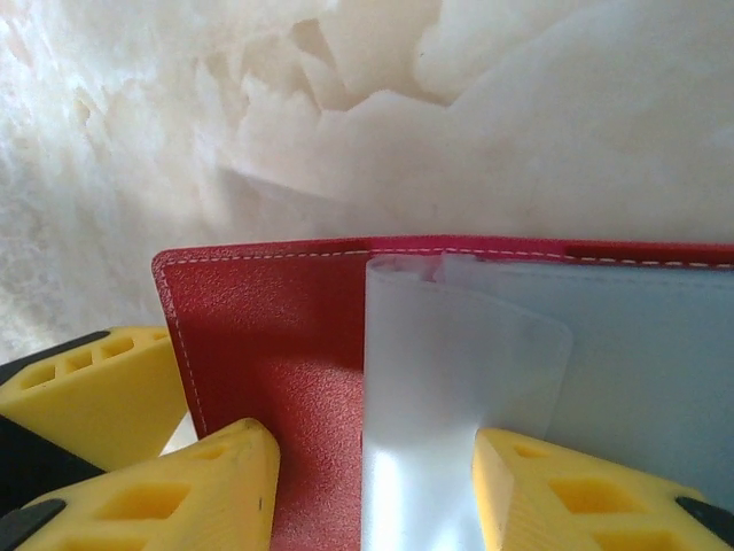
1. How far back from the lens is pixel (366, 139), in centimetres? Answer in JSON.
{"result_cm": 10.2}
2. How far back from the lens is pixel (505, 505), in centimetres? Answer in JSON.
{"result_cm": 7.4}
3. How far back from the lens is pixel (41, 361), in centimetres? Answer in JSON.
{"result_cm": 14.6}
4. How far back from the lens is pixel (12, 185), in centimetres? Answer in JSON.
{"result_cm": 27.2}
5. How far back from the lens is pixel (153, 290), in centimetres? Answer in JSON.
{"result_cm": 19.0}
6. How far back from the lens is pixel (713, 289), in centimetres? Answer in JSON.
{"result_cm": 6.8}
7. I'd like the distance from the camera to pixel (696, 402). (in centimetres) Answer in JSON.
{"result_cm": 7.2}
8. What's the as-the-crow-flies distance from pixel (505, 505) to pixel (366, 139), in centimetres? Answer in JSON.
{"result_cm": 7.8}
